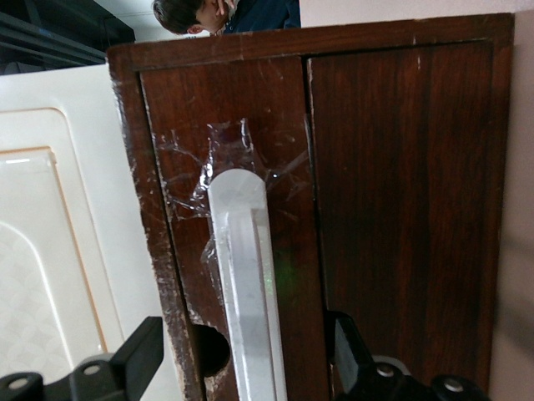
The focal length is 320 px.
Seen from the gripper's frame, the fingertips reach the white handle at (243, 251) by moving 0mm left, 32mm up and 7mm back.
